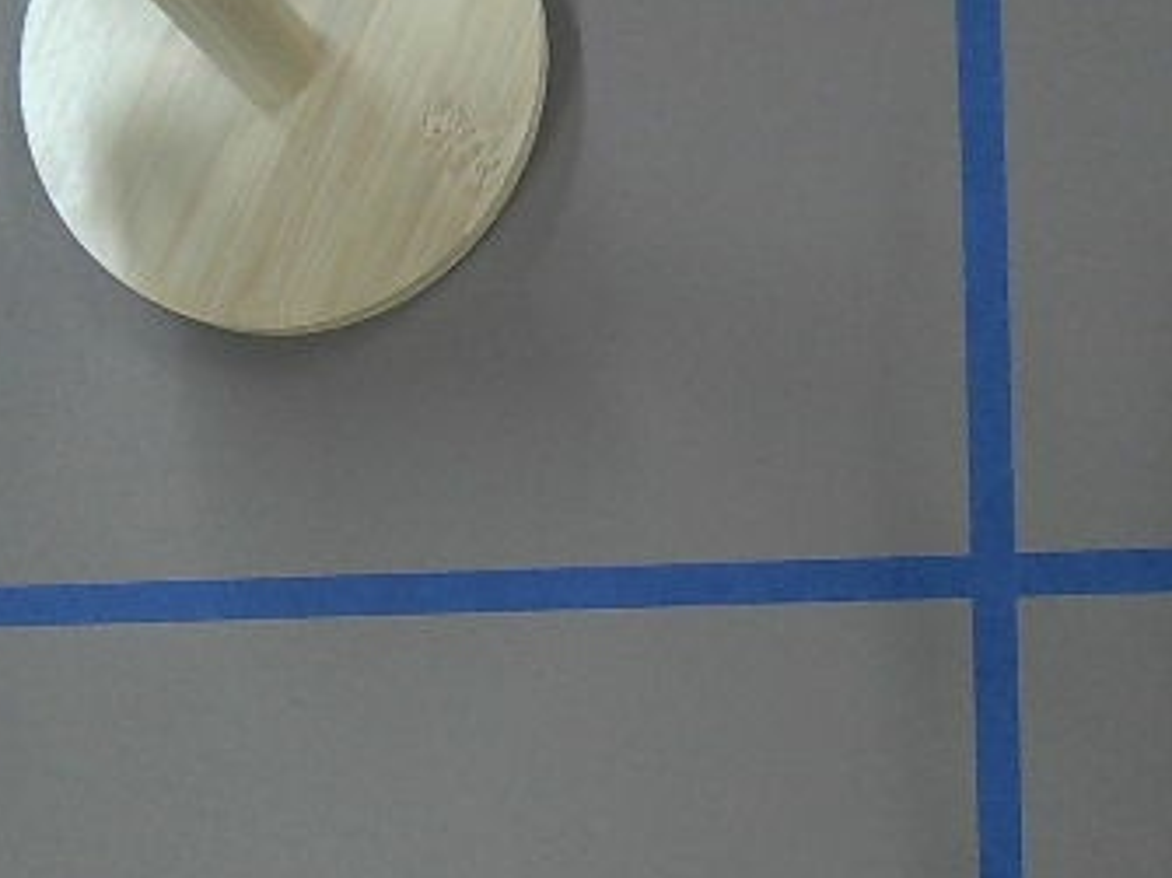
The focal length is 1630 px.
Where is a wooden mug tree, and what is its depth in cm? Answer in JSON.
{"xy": [285, 19], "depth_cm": 35.5}
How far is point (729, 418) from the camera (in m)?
0.379
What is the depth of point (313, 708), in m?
0.393
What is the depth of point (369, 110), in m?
0.376
